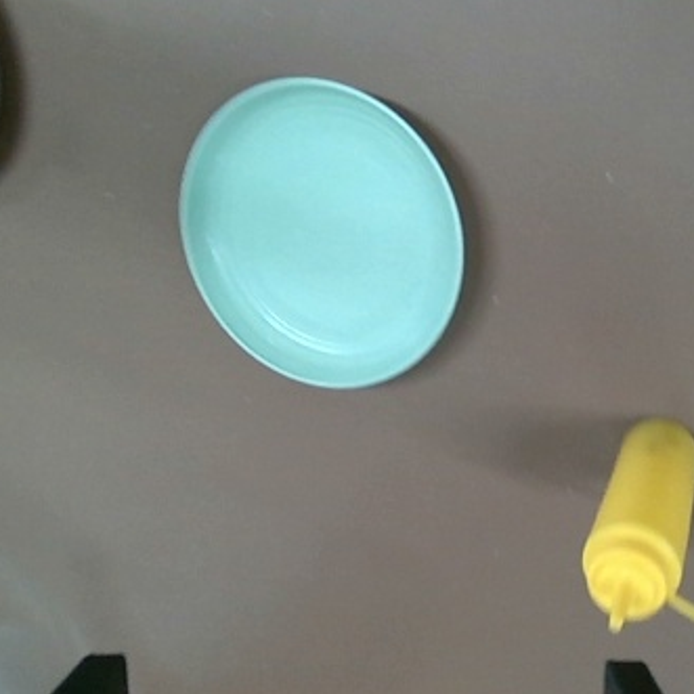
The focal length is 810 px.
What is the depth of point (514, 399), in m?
0.54
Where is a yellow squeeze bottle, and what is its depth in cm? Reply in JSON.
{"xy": [642, 527], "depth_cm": 36.7}
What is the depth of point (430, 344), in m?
0.52
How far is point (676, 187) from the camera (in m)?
0.45
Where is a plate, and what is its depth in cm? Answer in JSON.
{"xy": [321, 231], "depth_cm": 53.2}
